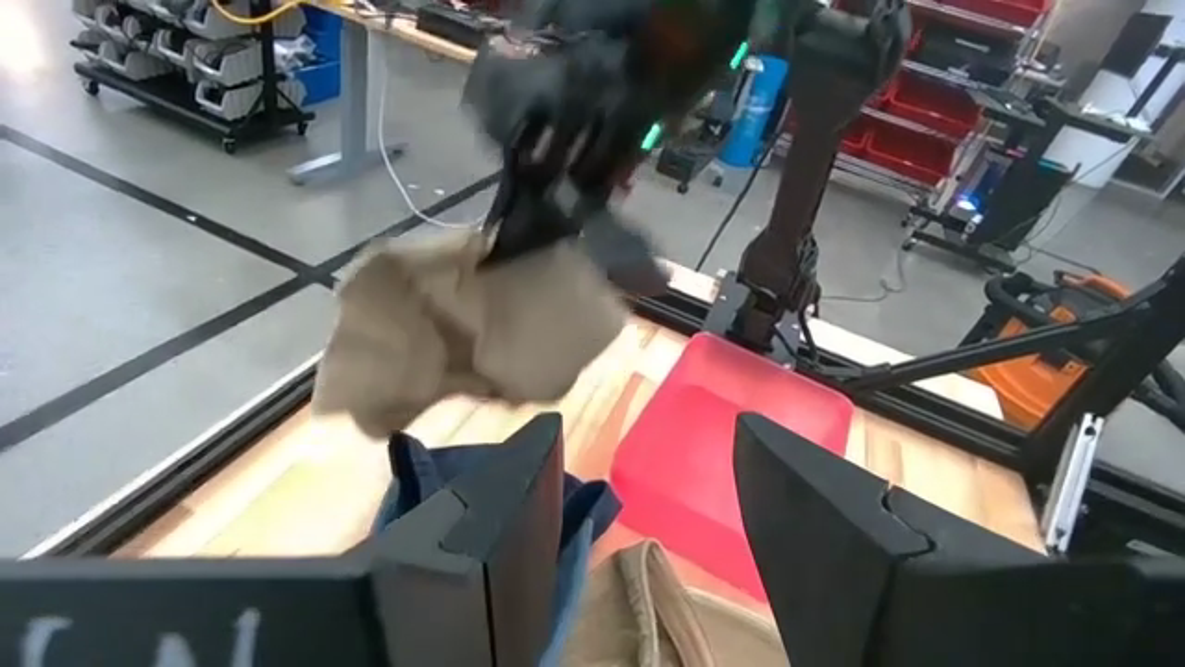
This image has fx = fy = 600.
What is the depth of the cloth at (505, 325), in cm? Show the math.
True size ≈ 18.6 cm
Endpoints: (329, 344), (627, 312)
Apparent size = √((627 - 329)² + (344 - 312)²) = 300 px
Distance = focal length × true size / apparent size = 600 × 18.6 / 300 = 37.2 cm
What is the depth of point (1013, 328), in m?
2.179
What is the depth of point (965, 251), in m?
3.516
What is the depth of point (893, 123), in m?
4.070
